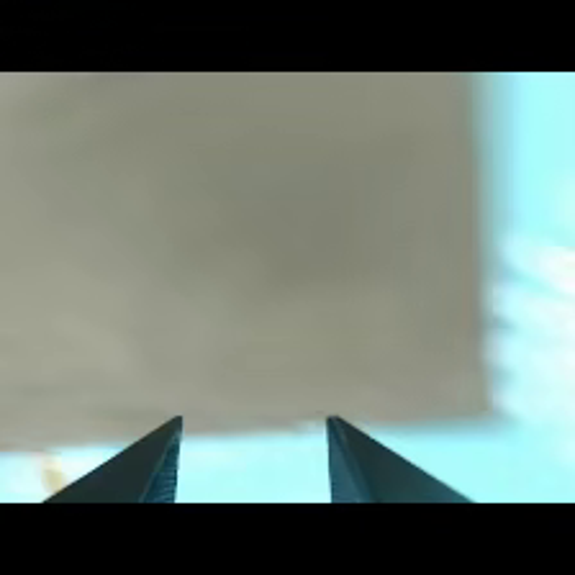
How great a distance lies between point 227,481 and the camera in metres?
0.305

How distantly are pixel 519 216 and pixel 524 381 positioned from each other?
0.061 meters

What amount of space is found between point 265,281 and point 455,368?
0.088 meters

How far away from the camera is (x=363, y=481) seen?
0.507ft

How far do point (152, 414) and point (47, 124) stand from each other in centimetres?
15.8

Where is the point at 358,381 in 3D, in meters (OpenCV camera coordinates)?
(0.047, 0.027, 0.253)

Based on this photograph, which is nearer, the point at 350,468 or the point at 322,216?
the point at 350,468

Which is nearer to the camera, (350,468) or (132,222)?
(350,468)

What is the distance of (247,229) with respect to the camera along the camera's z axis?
25.8 centimetres

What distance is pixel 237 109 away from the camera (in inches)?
9.63

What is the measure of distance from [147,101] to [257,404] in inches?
5.84

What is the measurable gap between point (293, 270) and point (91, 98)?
128 millimetres

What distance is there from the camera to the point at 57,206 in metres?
0.306

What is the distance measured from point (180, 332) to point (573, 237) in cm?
17.5

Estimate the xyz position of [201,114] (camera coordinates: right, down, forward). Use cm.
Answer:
(-2.1, -8.8, 25.3)

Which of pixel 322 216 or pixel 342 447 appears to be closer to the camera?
pixel 342 447

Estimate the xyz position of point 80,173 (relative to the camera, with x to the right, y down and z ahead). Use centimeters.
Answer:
(-8.4, -7.3, 29.3)

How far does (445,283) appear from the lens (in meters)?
0.224

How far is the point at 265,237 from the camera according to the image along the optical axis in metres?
0.255

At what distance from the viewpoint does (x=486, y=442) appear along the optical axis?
0.768 feet

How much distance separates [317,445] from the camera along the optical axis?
0.273 m
